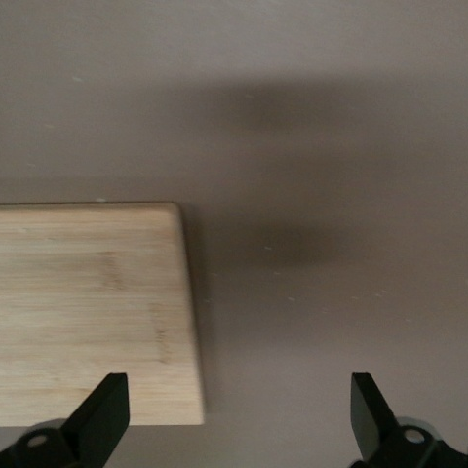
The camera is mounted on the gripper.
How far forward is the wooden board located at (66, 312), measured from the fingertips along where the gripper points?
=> 15.5 cm
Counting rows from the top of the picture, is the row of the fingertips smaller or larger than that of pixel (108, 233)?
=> larger
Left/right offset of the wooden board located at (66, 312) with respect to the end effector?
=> 15.8 cm left
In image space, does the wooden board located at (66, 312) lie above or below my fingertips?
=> above
